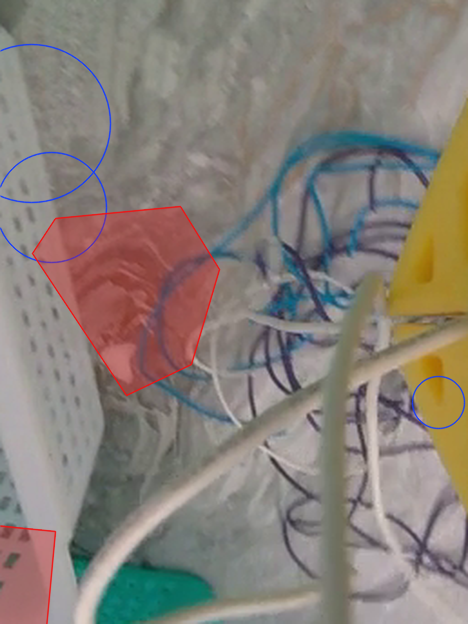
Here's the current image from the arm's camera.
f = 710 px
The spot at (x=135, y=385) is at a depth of 32.9 cm.
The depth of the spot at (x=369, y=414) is 28.2 cm.
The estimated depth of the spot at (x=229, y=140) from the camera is 26.6 cm.
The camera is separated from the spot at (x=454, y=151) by 7.6 cm.
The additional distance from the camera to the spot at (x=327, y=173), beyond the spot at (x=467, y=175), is 18.5 cm.
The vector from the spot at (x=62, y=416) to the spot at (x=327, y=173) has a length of 13.8 cm.
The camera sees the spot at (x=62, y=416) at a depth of 27.7 cm.
